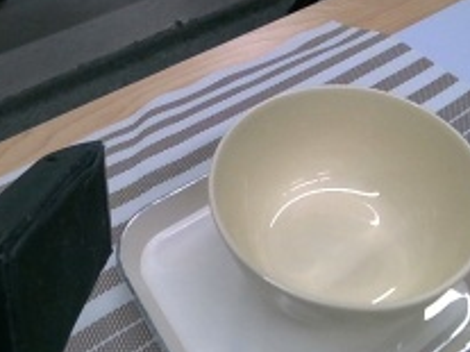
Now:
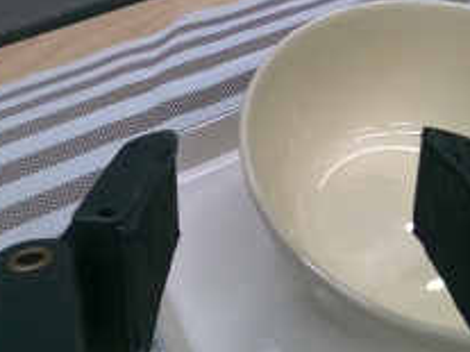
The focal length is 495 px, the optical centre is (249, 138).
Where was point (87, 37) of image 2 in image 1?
[72, 126]
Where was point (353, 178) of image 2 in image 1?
[297, 217]
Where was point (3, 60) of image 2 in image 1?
[3, 152]
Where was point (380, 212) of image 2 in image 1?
[319, 240]
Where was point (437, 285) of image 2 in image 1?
[364, 288]
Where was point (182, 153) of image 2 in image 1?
[163, 211]
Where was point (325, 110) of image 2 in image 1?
[268, 169]
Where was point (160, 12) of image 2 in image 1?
[130, 98]
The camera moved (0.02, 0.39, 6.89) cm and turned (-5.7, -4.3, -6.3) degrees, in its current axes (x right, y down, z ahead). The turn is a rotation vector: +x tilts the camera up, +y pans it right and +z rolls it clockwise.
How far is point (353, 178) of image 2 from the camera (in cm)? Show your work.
In image 1: (297, 217)
Lens distortion: small
Without the rotation = (297, 217) rotated by (5.7, 4.3, 6.3) degrees = (328, 175)
Disparity in x = 328 - 353 = -25 px
Pixels from centre = 328 - 249 = 79 px
Depth = (focal length · move right - pixels from centre · move ahead) / disparity = (495 · 0.02 - 79 · 6.89) / (-25) = (9.9 - 544.31) / (-25) = -534.41 / (-25) = 21.4 cm
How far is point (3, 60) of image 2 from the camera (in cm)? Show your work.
In image 1: (3, 152)
Lens distortion: small
Without the rotation = (3, 152) rotated by (5.7, 4.3, 6.3) degrees = (49, 79)
Disparity in x = 49 - 3 = 46 px
Pixels from centre = 49 - 249 = -200 px
Depth = (focal length · move right - pixels from centre · move ahead) / disparity = (495 · 0.02 - (-200) · 6.89) / 46 = (9.9 - (-1378)) / 46 = 1387.9 / 46 = 30.2 cm
